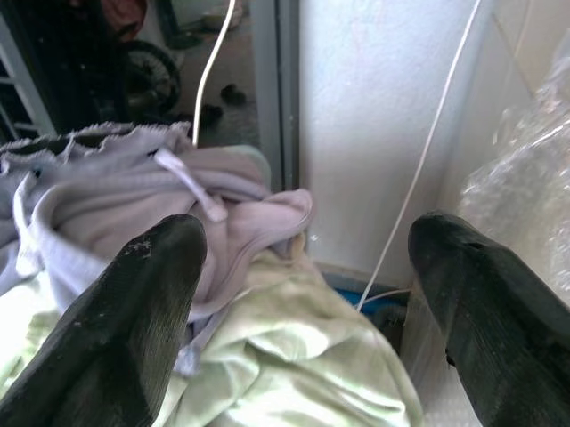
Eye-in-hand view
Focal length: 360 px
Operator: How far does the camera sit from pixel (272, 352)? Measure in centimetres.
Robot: 20.7 cm
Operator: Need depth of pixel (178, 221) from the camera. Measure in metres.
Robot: 0.093 m
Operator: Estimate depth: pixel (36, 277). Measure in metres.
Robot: 0.200 m
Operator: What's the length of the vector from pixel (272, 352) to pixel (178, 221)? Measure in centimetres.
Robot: 14.0 cm
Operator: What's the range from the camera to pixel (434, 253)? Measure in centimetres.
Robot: 9.0 cm
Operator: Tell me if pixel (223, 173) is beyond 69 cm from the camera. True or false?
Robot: false
